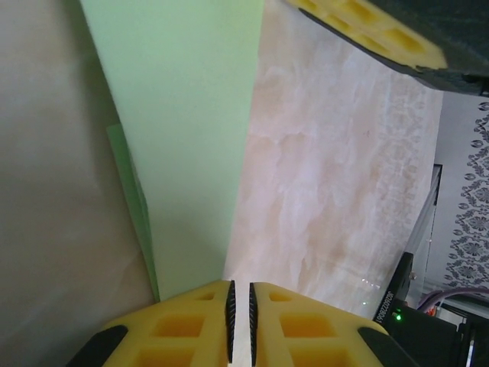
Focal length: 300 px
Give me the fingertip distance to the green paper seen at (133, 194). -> 4.9 cm
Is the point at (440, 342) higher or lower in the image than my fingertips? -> lower
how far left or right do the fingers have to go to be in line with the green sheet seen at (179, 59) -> 1.4 cm to the left
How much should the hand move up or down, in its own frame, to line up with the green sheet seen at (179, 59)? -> 6.8 cm up
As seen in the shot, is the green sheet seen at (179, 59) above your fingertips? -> yes
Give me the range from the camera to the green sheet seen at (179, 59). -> 6.4 cm
